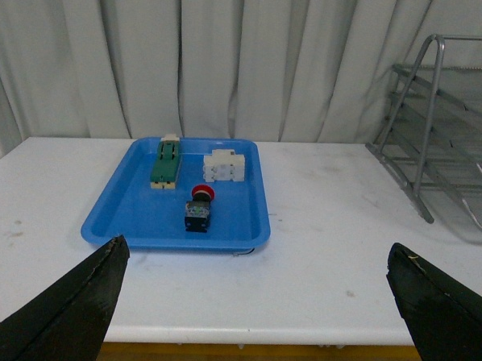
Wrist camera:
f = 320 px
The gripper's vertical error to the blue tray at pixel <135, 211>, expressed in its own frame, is 24.6 centimetres down.
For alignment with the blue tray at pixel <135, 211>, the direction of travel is left.
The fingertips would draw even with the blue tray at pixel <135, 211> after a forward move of 34.3 centimetres.
